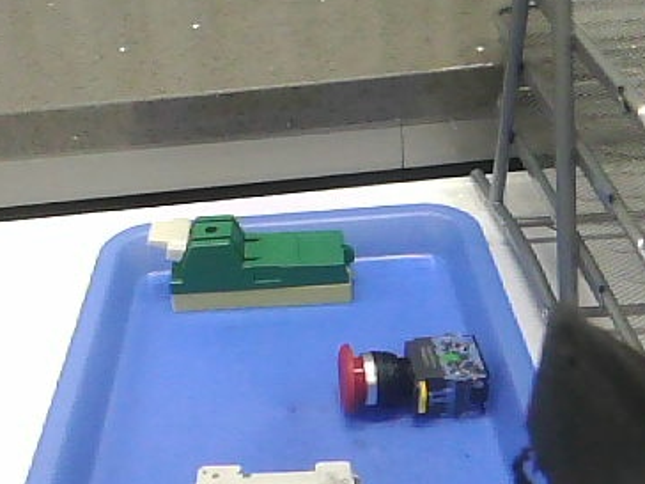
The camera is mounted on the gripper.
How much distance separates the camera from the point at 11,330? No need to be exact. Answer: 57 centimetres
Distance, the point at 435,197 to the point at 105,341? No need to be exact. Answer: 28 centimetres
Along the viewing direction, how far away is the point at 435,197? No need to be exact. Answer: 68 centimetres
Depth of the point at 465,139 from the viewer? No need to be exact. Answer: 70 centimetres
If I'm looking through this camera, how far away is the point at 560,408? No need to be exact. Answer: 10 centimetres
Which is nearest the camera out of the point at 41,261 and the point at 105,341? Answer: The point at 105,341
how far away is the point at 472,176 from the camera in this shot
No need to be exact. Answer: 69 centimetres
